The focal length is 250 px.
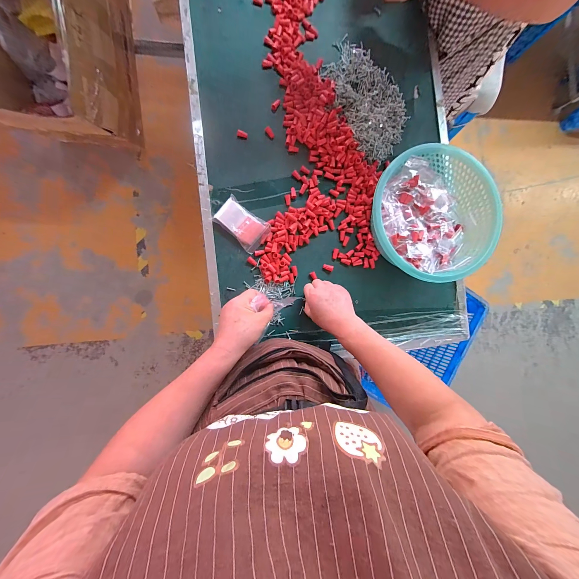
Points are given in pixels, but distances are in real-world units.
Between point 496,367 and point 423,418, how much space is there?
63.12 inches

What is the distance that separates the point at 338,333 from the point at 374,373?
0.089 metres

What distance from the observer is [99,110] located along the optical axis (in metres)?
0.847

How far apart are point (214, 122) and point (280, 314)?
1.459 feet

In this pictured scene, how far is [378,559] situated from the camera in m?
0.145

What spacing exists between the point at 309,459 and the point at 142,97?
5.167 feet

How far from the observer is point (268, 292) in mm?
538

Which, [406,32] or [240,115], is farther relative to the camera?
[406,32]

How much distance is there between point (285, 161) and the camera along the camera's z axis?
0.562 m

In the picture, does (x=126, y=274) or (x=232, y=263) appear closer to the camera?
(x=232, y=263)

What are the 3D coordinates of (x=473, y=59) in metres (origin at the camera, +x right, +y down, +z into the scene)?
(0.481, -0.600, 0.650)

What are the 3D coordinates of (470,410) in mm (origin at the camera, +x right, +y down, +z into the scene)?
(228, 152, 314)

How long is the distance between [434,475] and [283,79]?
2.388 ft

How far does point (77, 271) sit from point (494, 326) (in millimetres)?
2297

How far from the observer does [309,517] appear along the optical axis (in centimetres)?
16.8

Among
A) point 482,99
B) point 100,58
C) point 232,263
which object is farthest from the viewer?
point 482,99

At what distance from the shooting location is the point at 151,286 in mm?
1231

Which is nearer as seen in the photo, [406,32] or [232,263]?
[232,263]

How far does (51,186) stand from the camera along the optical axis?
3.725 ft

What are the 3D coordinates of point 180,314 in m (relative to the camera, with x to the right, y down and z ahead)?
(-0.552, 0.128, 1.256)

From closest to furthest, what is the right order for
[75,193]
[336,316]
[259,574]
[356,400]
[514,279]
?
[259,574], [356,400], [336,316], [75,193], [514,279]

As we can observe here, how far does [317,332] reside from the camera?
55.4 centimetres

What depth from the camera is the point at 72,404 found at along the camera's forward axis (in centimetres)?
117.4
